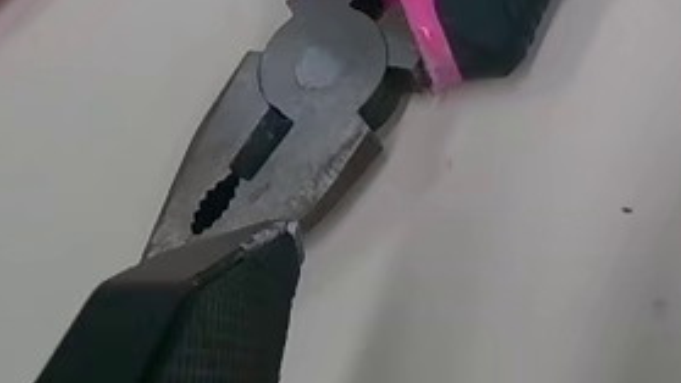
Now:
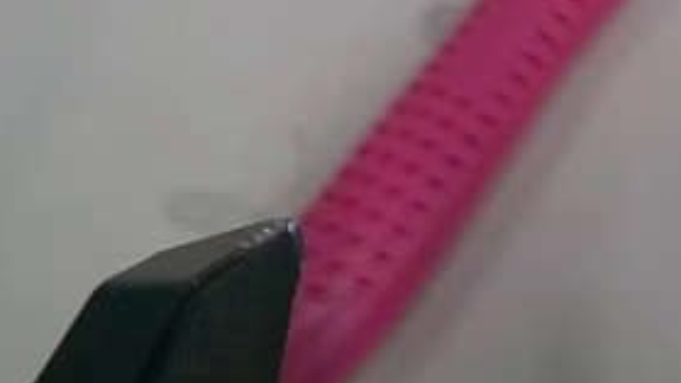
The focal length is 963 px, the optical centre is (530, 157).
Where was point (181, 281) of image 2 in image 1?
on the gripper
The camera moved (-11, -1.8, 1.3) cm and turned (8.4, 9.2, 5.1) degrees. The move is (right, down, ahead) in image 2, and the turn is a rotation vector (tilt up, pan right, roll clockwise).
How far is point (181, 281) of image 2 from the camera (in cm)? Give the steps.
In image 1: it moves with the camera, so can't triangulate
Estimated depth: about 7.5 cm
